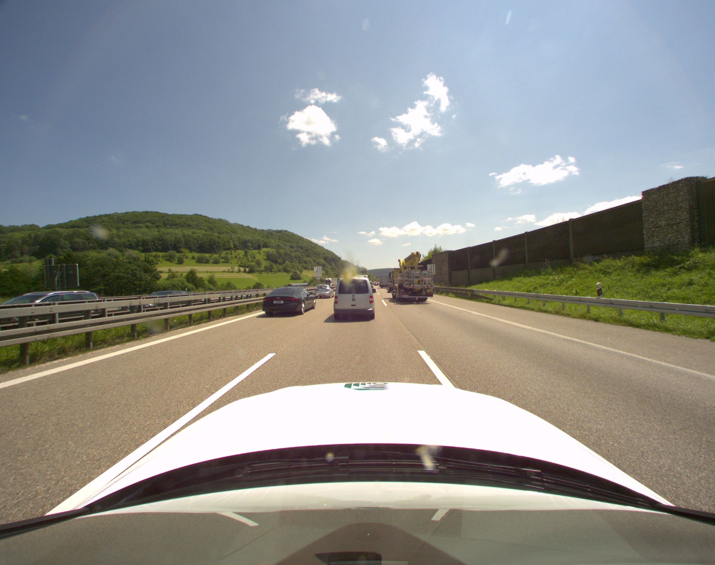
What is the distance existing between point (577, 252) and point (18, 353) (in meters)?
26.8

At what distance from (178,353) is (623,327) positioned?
1253 cm

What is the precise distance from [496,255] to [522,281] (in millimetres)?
7761

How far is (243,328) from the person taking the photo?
31.4 ft

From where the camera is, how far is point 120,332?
323 inches

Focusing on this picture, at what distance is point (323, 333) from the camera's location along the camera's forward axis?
27.5 ft

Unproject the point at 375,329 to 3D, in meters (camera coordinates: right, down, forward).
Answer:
(0.41, 1.58, 8.78)

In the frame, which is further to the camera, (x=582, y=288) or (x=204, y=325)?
(x=582, y=288)

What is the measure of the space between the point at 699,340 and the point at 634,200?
12.8 metres

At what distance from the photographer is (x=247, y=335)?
26.5 ft

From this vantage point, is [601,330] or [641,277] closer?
[601,330]

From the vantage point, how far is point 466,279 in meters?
35.0

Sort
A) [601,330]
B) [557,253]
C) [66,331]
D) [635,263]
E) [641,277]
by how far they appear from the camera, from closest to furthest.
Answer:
1. [66,331]
2. [601,330]
3. [641,277]
4. [635,263]
5. [557,253]

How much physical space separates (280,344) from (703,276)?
15.8m

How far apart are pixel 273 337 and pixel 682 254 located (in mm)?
17451

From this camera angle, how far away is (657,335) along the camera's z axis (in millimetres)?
6990

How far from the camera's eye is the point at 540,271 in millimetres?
21300

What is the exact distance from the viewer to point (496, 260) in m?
29.2

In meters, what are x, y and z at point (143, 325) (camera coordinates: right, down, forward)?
(-7.76, 1.57, 9.48)

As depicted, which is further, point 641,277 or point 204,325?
point 641,277

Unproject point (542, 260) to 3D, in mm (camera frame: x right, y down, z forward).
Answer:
(15252, -1746, 22713)

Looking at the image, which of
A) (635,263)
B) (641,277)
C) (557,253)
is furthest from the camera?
(557,253)

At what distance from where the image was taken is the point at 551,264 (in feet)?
66.3
